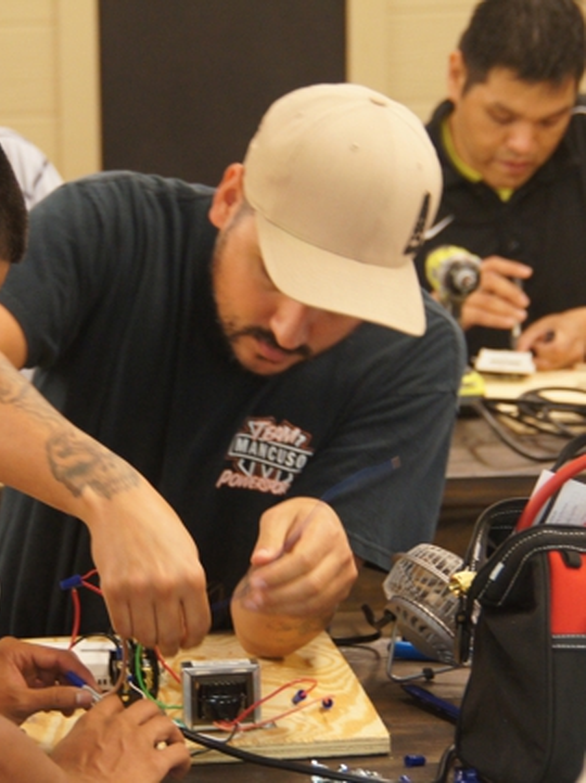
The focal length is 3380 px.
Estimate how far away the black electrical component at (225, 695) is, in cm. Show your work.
Edge pixels: (182, 695), (260, 695)
Actual span ~ 6.5 cm
Apparent span = 260 - 182 = 78 px
Distance from the camera = focal length * actual span / apparent span = 3380 * 6.5 / 78 = 281.7 cm
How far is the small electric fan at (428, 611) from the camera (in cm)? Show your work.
Edge pixels: (430, 544), (422, 656)
Actual span ~ 9.3 cm
Apparent span = sqrt((430 - 422)**2 + (656 - 544)**2) = 112 px
Distance from the camera = focal length * actual span / apparent span = 3380 * 9.3 / 112 = 280.7 cm
